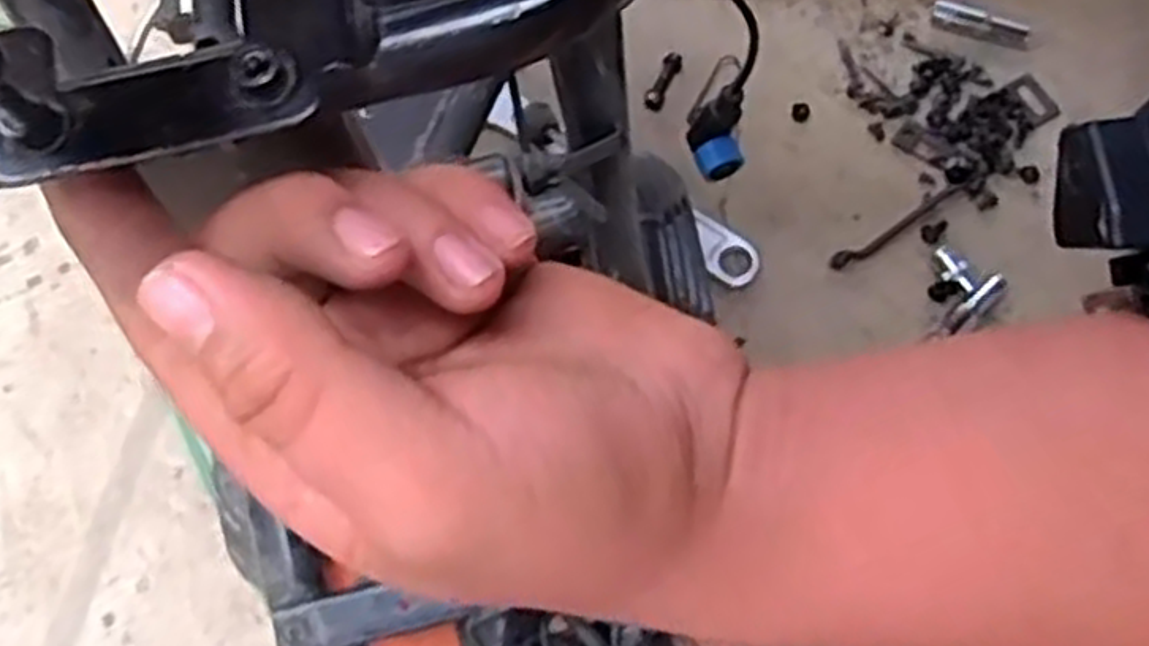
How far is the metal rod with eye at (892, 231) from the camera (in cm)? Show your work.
Opposite edges: (831, 269), (959, 187)
Physical span ≈ 11.8 cm
Apparent span = √((959 − 831)² + (269 − 187)²) = 152 px
Focal length ≈ 1090 px
Depth = focal length × physical span ÷ apparent span = 1090 × 11.8 ÷ 152 = 84.6 cm
